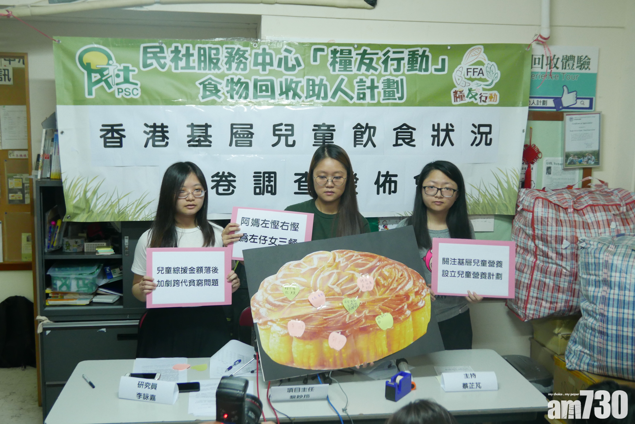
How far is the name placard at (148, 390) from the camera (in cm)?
245.0
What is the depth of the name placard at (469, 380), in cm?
259.7
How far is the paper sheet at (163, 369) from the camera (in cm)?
268.9
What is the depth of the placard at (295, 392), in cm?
246.6
